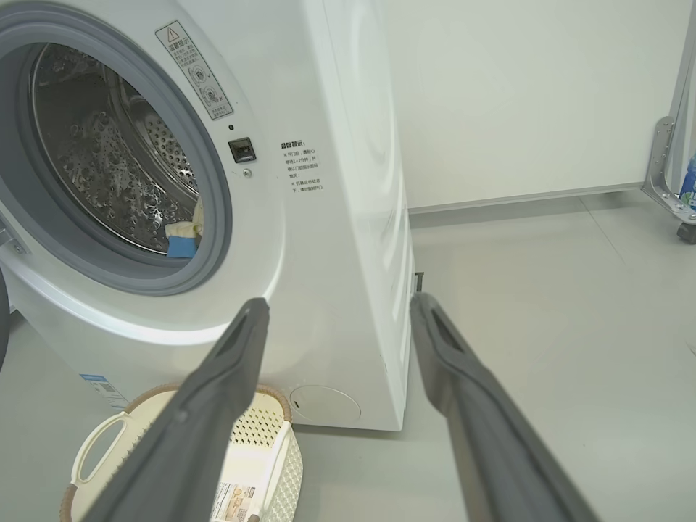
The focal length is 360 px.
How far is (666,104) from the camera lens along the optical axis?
77.1 cm

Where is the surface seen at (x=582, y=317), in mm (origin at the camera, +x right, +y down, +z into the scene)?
(429, 103, 660)

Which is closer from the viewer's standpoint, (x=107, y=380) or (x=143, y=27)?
(x=143, y=27)

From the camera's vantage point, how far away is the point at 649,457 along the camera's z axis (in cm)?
45.0

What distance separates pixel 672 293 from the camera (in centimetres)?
65.6

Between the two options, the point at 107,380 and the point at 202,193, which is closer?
the point at 202,193

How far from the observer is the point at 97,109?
0.599m

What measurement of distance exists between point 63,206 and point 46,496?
513 millimetres

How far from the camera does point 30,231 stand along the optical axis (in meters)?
0.442

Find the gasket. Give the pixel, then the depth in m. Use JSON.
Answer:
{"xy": [218, 218], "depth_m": 0.373}

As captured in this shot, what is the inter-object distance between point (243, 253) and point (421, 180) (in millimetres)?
643

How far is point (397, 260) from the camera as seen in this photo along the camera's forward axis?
0.551 m

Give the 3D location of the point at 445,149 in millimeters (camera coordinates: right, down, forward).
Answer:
(237, -272, 877)

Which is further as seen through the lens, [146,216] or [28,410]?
[28,410]

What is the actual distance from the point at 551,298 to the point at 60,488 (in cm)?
96.6

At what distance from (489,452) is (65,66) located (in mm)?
685

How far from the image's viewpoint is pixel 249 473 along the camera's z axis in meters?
0.539

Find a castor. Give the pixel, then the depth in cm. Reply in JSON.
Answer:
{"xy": [692, 230], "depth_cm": 74.0}

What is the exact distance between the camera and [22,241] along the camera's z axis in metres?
0.458
